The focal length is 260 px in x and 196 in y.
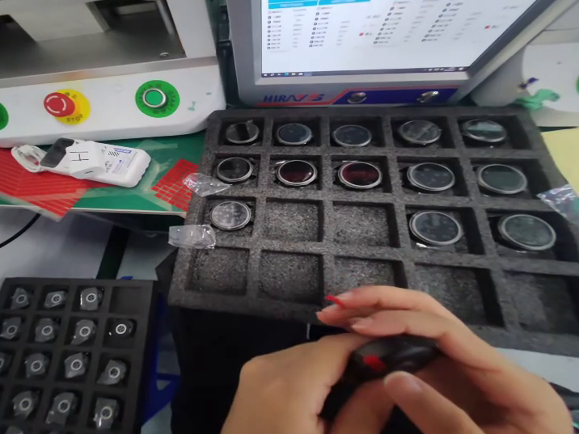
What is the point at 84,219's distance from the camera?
0.63 metres

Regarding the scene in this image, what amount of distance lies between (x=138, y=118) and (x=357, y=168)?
28.7 centimetres

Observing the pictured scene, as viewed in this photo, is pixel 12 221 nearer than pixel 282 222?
No

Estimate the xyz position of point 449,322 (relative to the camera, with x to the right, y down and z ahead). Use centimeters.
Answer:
(7.2, 6.5, 15.3)

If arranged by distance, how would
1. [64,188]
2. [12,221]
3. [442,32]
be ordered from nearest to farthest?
[442,32] < [64,188] < [12,221]

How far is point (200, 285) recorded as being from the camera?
0.26 meters

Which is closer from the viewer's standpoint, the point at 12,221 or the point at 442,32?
the point at 442,32

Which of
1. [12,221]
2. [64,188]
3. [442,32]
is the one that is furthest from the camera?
[12,221]

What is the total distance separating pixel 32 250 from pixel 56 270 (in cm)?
12.8

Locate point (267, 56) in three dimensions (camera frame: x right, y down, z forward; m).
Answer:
(-0.021, -0.233, 0.266)

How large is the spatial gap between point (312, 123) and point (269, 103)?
7.4 centimetres

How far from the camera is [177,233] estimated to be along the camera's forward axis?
25.7 cm

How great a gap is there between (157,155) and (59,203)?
6.44 inches

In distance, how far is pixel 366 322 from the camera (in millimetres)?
148

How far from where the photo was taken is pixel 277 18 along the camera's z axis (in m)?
0.22

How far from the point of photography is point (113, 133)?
11.81 inches

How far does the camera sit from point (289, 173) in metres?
0.30

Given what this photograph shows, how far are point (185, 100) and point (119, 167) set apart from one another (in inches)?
5.59

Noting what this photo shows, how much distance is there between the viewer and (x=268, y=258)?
276 mm

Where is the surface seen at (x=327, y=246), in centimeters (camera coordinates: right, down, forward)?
(3.4, 3.6, 27.0)

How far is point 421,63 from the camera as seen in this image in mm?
298

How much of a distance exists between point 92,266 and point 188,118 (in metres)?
0.76
